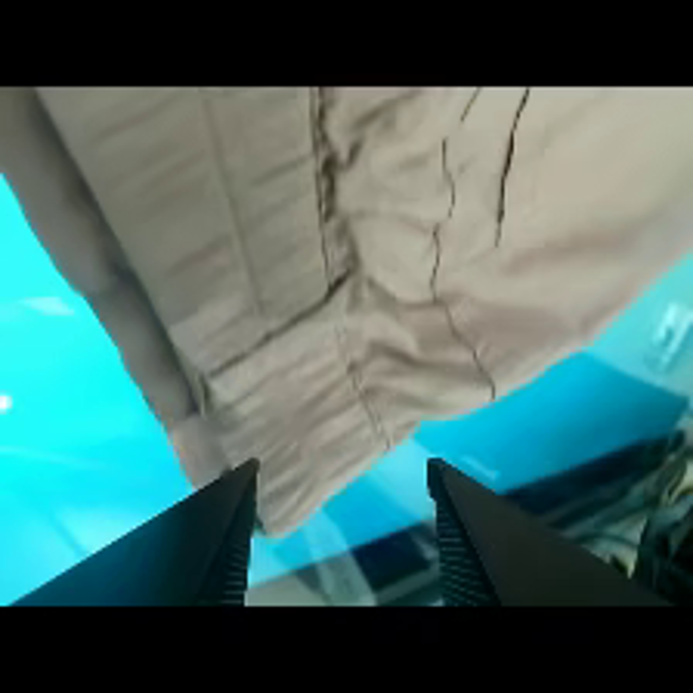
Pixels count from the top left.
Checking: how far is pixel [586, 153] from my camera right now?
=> Approx. 23.7cm.
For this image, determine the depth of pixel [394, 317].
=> Approx. 18.7cm.
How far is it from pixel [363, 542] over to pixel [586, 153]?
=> Approx. 20.4cm.
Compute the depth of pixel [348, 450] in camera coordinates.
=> Approx. 18.8cm.
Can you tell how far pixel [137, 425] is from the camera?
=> Approx. 19.4cm.
